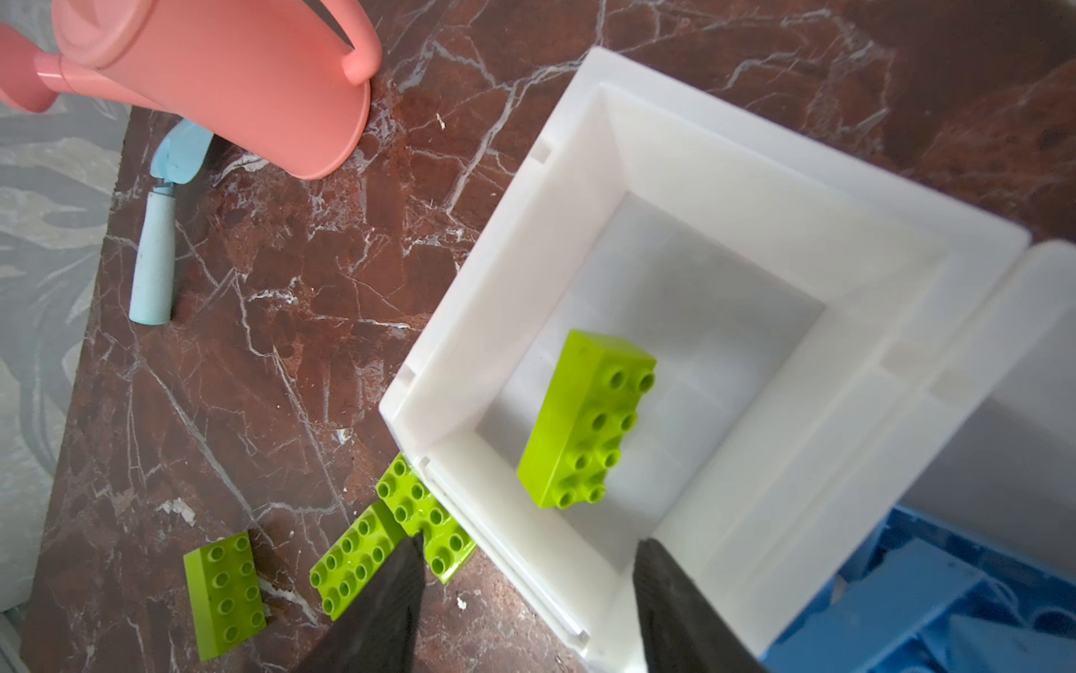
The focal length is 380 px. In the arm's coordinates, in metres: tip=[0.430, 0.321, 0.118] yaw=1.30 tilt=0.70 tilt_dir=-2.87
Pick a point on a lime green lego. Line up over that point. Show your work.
Lime green lego: pixel (603, 377)
Where the gripper would land: (581, 492)
Error right in the image ~ 0.013 m
Error up in the image ~ 0.042 m
Image right, in the arm's axes = (cos(yaw), sin(yaw)) = (cos(1.30), sin(1.30)) = (0.267, 0.964)
Image up, in the arm's axes = (-sin(yaw), cos(yaw)) = (-0.964, 0.267)
Move = error right * image right + error up * image up = 0.013 * (0.267, 0.964) + 0.042 * (-0.964, 0.267) = (-0.037, 0.024) m
Goal = tip + move = (0.430, 0.321) + (-0.037, 0.024) = (0.393, 0.345) m
Length of the move = sqrt((-0.037)**2 + 0.024**2) = 0.044 m
Already lined up (within 0.02 m)? 0.044 >= 0.02, so no
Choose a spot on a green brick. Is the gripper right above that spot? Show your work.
Green brick: pixel (405, 494)
Where the gripper would land: (581, 492)
Error right in the image ~ -0.105 m
Error up in the image ~ -0.016 m
Image right, in the arm's axes = (cos(yaw), sin(yaw)) = (cos(1.30), sin(1.30)) = (0.267, 0.964)
Image up, in the arm's axes = (-sin(yaw), cos(yaw)) = (-0.964, 0.267)
Move = error right * image right + error up * image up = -0.105 * (0.267, 0.964) + (-0.016) * (-0.964, 0.267) = (-0.013, -0.105) m
Goal = tip + move = (0.430, 0.321) + (-0.013, -0.105) = (0.417, 0.216) m
Length of the move = sqrt((-0.013)**2 + (-0.105)**2) = 0.106 m
Lined up (within 0.02 m)? 0.106 >= 0.02, so no
